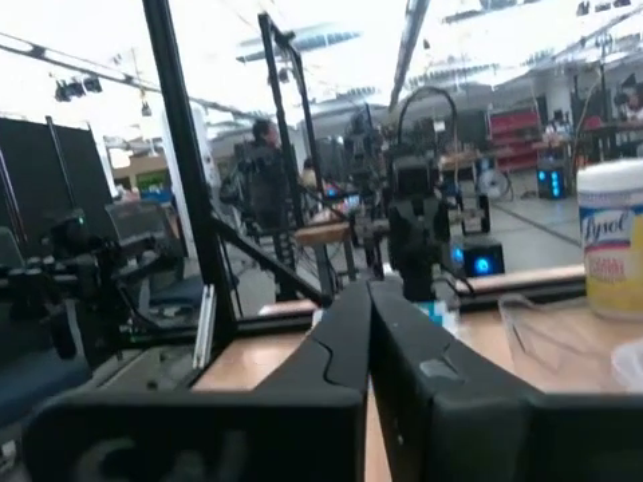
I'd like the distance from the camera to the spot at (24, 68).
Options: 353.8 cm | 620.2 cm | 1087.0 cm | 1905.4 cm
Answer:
353.8 cm
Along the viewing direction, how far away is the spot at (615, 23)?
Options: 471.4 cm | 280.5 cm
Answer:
471.4 cm
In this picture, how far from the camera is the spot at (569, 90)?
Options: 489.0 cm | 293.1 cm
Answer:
489.0 cm
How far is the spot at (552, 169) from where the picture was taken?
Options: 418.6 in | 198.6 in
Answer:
198.6 in
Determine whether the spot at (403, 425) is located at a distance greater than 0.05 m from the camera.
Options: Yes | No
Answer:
Yes
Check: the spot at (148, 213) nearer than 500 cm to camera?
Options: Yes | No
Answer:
Yes
